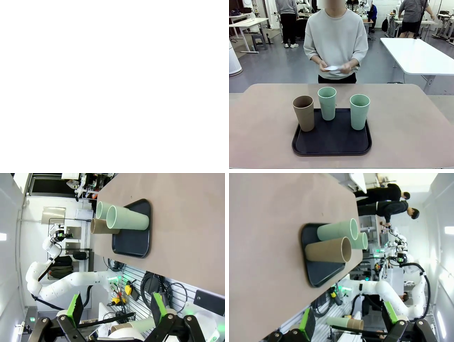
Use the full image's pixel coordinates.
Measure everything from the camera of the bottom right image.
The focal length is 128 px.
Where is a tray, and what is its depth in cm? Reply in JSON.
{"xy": [324, 273], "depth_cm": 58.4}
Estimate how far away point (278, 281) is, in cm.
35.5
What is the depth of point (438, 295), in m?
3.00
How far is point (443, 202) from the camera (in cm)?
235.2
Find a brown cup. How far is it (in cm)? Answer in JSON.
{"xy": [328, 249], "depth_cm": 40.8}
